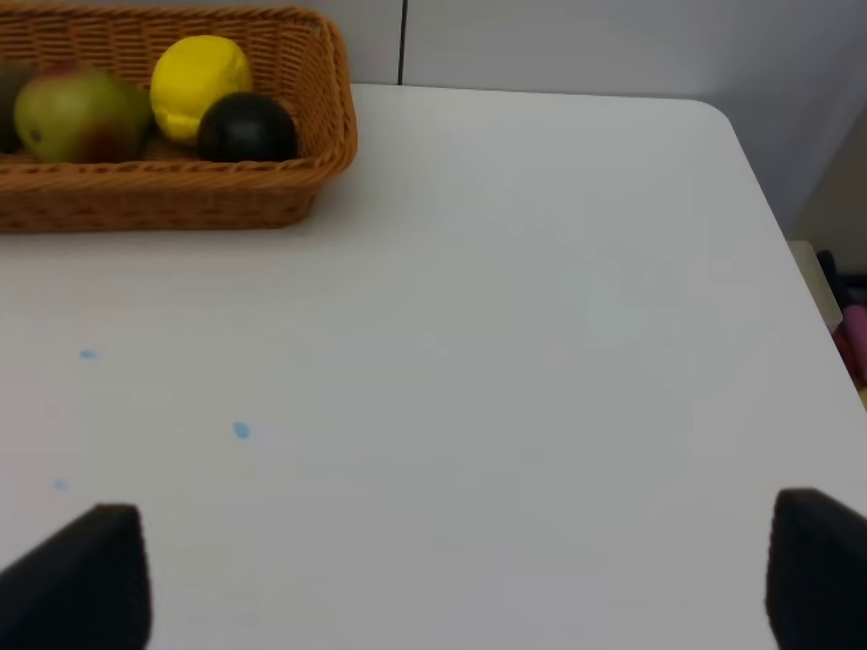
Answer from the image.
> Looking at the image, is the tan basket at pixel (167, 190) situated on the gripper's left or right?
left
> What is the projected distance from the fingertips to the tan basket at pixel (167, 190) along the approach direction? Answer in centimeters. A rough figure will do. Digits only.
37
